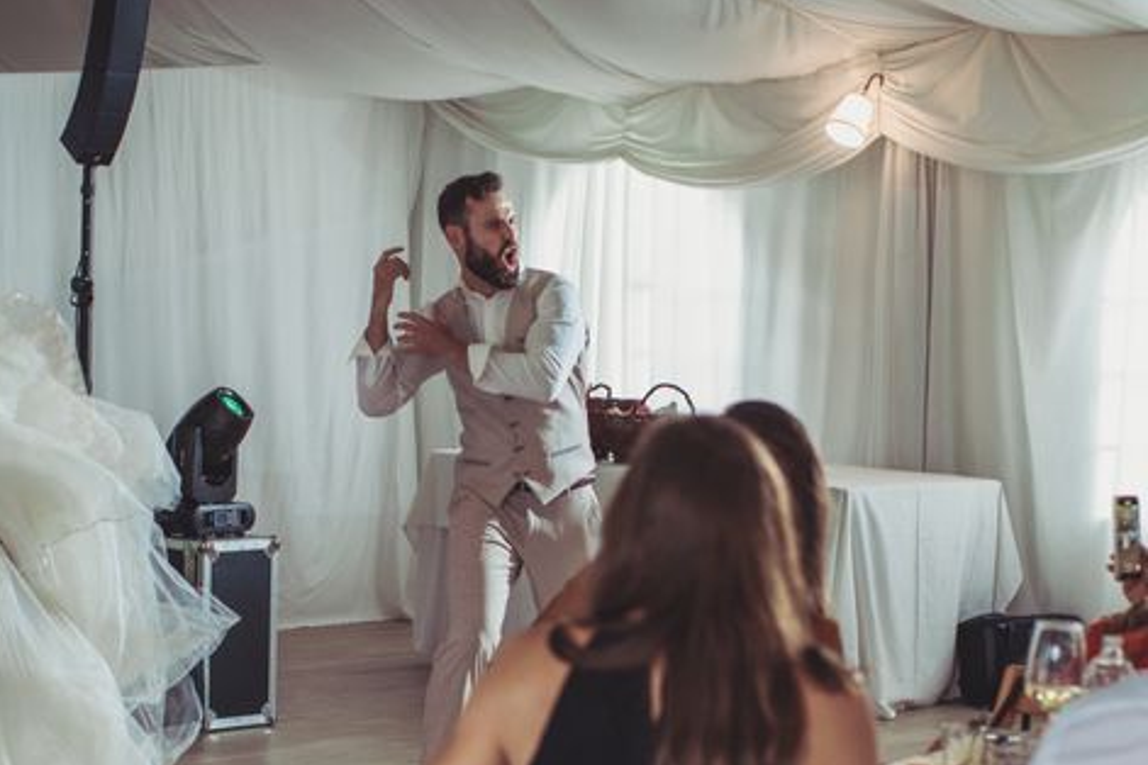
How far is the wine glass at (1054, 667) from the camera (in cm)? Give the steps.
Endpoints: (1062, 620), (1047, 716)
Actual span ≈ 12.7 cm
Apparent span = √((1062 - 1047)² + (716 - 620)²) = 97 px
Focal length ≈ 2190 px
Depth = focal length · actual span / apparent span = 2190 · 12.7 / 97 = 286.7 cm
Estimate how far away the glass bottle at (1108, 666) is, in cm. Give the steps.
Endpoints: (1108, 635), (1108, 686)
Actual span ≈ 6.7 cm
Apparent span = 686 - 635 = 51 px
Depth = focal length · actual span / apparent span = 2190 · 6.7 / 51 = 287.7 cm
